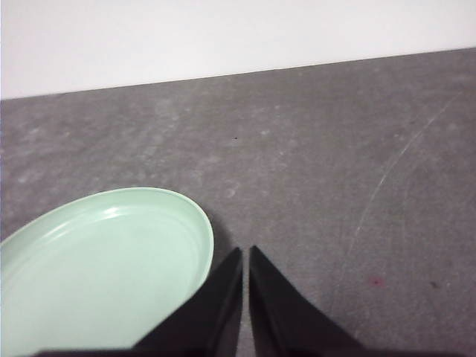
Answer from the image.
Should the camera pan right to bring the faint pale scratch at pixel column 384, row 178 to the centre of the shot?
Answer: yes
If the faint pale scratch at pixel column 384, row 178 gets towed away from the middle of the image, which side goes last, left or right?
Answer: left
